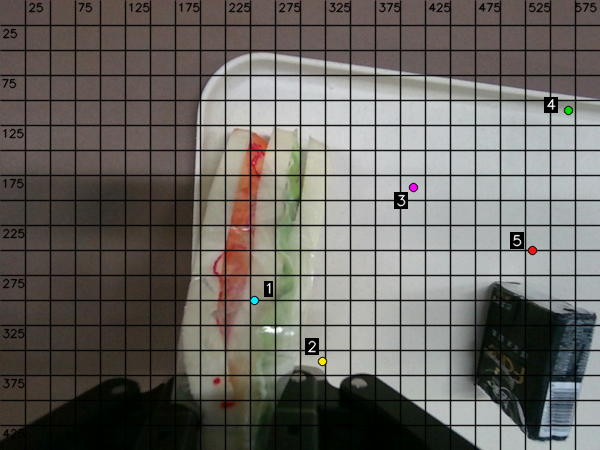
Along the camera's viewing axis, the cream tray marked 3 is 8.6 inches out.
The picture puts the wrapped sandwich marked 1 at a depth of 4.8 inches.
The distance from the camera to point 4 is 8.9 inches.
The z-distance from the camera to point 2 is 8.9 inches.
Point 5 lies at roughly 9.3 inches from the camera.
